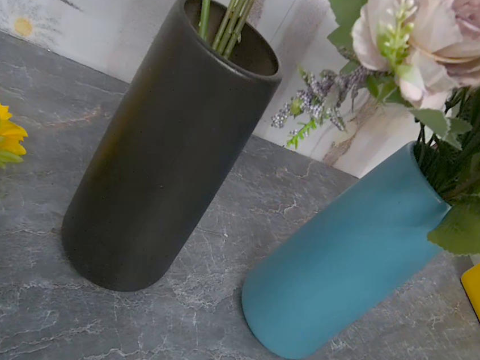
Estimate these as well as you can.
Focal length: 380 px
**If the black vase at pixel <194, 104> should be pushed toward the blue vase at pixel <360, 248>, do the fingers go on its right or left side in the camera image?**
left

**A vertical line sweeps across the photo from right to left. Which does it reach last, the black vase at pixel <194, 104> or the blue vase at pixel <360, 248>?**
the black vase

